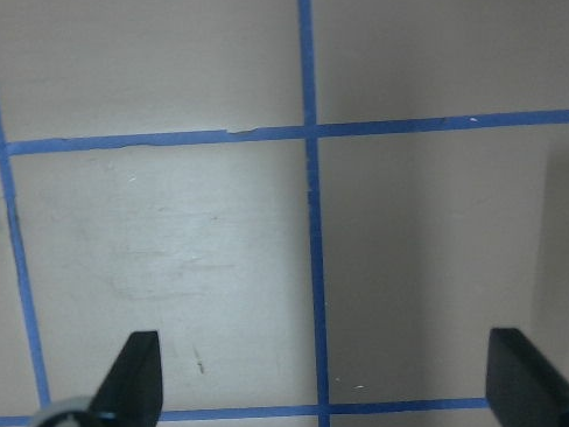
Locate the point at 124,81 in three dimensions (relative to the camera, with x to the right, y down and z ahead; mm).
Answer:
(-120, -99, 406)

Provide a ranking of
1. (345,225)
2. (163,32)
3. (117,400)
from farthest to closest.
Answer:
(345,225), (163,32), (117,400)

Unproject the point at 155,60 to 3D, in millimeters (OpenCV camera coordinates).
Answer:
(-95, -114, 402)

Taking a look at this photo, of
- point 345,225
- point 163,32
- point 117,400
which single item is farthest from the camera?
point 345,225

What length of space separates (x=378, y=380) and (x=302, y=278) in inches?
4.41

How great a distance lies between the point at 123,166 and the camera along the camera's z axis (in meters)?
0.42

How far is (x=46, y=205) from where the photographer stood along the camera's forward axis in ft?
1.41

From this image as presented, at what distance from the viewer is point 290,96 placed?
407 millimetres

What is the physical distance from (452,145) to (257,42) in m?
0.17

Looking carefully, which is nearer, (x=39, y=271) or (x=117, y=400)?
(x=117, y=400)

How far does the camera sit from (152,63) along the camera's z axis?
0.40 meters

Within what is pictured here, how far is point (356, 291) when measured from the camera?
0.44 meters

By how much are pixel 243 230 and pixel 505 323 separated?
0.23m

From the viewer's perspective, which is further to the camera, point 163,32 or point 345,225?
point 345,225

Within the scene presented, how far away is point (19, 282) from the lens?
1.462 ft

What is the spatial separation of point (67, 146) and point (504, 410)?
37.4cm

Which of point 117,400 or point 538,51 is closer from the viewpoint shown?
point 117,400

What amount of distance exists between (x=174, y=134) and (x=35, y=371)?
0.24 meters

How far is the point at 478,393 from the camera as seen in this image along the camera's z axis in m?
0.46

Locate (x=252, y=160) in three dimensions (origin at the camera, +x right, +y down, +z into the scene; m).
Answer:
(-0.025, -0.041, 0.419)

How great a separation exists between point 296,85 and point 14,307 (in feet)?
0.96

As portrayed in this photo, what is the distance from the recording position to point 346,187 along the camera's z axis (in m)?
0.42

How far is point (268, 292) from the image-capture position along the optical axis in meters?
0.45
